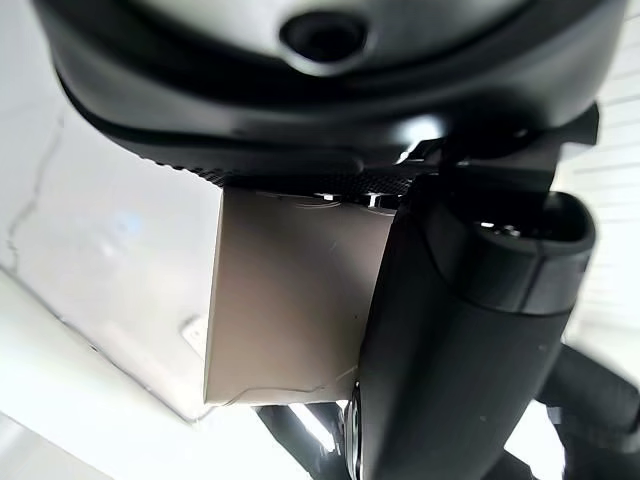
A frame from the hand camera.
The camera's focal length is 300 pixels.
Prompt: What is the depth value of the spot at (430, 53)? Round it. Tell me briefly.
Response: Roughly 5 cm.

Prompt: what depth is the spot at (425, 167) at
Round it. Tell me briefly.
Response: Close to 7 cm.

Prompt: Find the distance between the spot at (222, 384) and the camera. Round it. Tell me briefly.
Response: That's 9 cm.

